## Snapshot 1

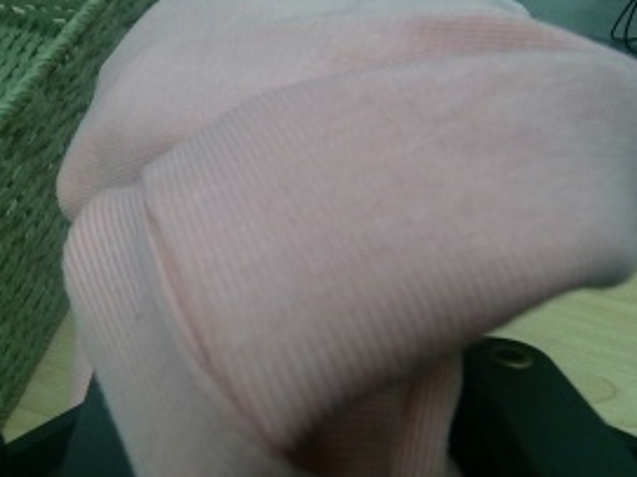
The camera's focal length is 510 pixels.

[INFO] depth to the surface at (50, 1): 34.5 centimeters.
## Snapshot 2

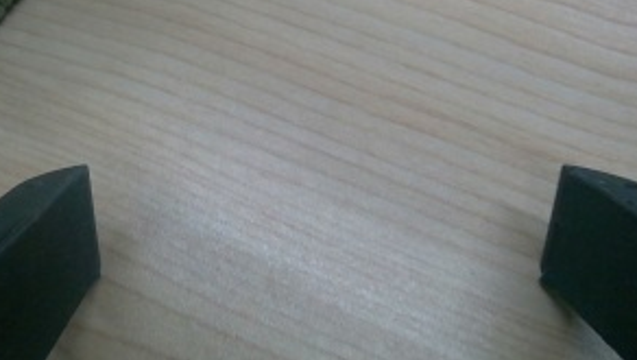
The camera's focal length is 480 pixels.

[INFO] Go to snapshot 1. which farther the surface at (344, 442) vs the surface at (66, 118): The surface at (66, 118).
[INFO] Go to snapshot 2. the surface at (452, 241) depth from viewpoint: 10.4 centimeters.
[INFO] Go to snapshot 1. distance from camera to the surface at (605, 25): 140.6 centimeters.
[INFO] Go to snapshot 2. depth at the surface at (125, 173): 10.4 centimeters.
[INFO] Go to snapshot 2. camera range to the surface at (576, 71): 12.4 centimeters.
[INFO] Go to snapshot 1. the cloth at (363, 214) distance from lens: 5.8 centimeters.
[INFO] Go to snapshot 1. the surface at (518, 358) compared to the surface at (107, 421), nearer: The surface at (107, 421).
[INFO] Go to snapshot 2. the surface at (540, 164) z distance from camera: 11.3 centimeters.
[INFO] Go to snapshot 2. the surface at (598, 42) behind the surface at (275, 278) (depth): 3.0 centimeters.
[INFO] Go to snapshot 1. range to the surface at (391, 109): 6.2 centimeters.
